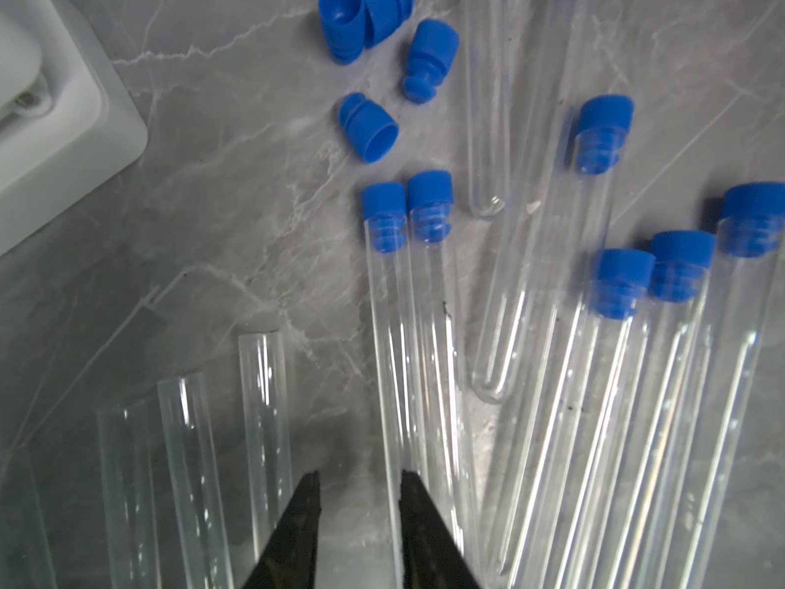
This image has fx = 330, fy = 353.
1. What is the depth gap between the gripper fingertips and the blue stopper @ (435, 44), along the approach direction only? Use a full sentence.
Along the tool axis, the blue stopper @ (435, 44) sits beyond the tool tip by 7.5 cm.
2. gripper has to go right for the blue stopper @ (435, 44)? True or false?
true
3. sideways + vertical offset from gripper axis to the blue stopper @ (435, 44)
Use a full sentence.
To center the blue stopper @ (435, 44) on the tool axis, the gripper moves 2.3 cm to the right and 10.9 cm up.
